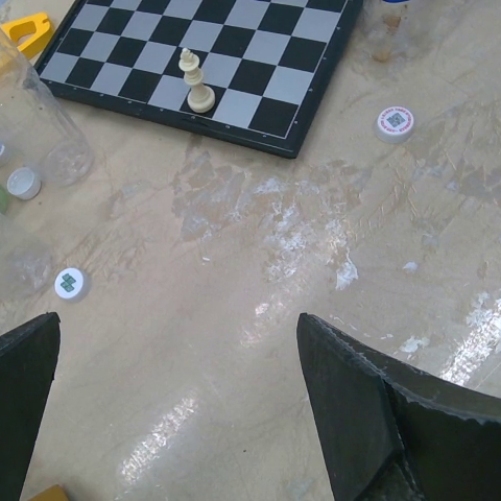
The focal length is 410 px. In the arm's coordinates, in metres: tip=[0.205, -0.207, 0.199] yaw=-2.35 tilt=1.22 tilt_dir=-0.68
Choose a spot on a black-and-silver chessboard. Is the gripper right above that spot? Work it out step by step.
Black-and-silver chessboard: pixel (268, 52)
Where the gripper would land: (248, 367)
Offset right in the image ~ 0.036 m
Offset up in the image ~ 0.283 m
Image right, in the arm's axes = (cos(yaw), sin(yaw)) = (cos(-2.35), sin(-2.35)) = (-0.703, -0.711)
Image up, in the arm's axes = (-sin(yaw), cos(yaw)) = (0.711, -0.703)
Move = offset right * image right + offset up * image up = 0.036 * (-0.703, -0.711) + 0.283 * (0.711, -0.703) = (0.176, -0.225) m
Target = tip + move = (0.205, -0.207) + (0.176, -0.225) = (0.381, -0.432) m
Length of the move = sqrt(0.176**2 + (-0.225)**2) = 0.286 m
Lined up (within 0.02 m)? 0.286 >= 0.02, so no
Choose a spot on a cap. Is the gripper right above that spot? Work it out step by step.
Cap: pixel (396, 122)
Where the gripper would land: (248, 367)
Offset right in the image ~ 0.135 m
Offset up in the image ~ 0.195 m
Image right, in the arm's axes = (cos(yaw), sin(yaw)) = (cos(-2.35), sin(-2.35)) = (-0.703, -0.711)
Image up, in the arm's axes = (-sin(yaw), cos(yaw)) = (0.711, -0.703)
Move = offset right * image right + offset up * image up = 0.135 * (-0.703, -0.711) + 0.195 * (0.711, -0.703) = (0.044, -0.233) m
Target = tip + move = (0.205, -0.207) + (0.044, -0.233) = (0.249, -0.440) m
Length of the move = sqrt(0.044**2 + (-0.233)**2) = 0.237 m
Lined up (within 0.02 m)? 0.237 >= 0.02, so no
